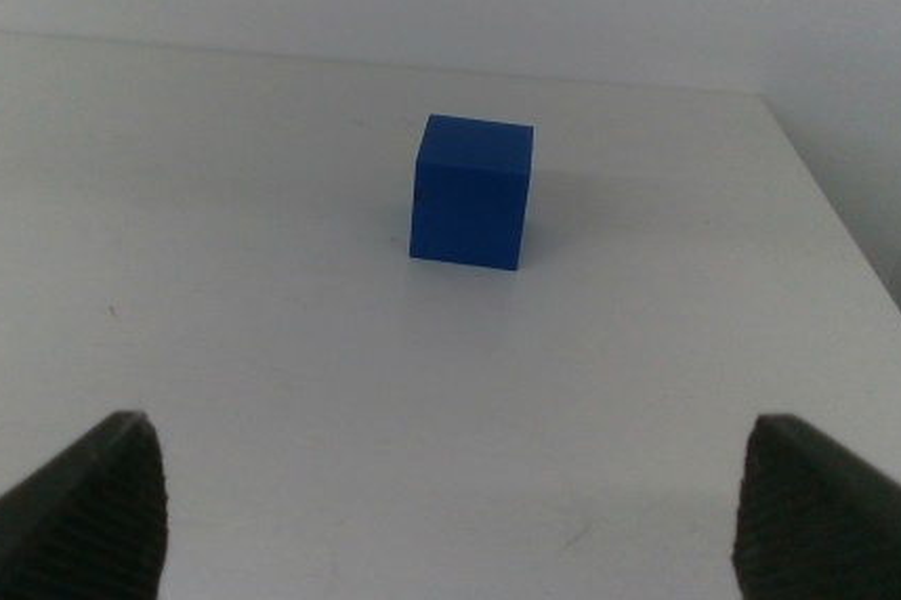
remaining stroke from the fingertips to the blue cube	30 cm
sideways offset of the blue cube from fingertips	2 cm right
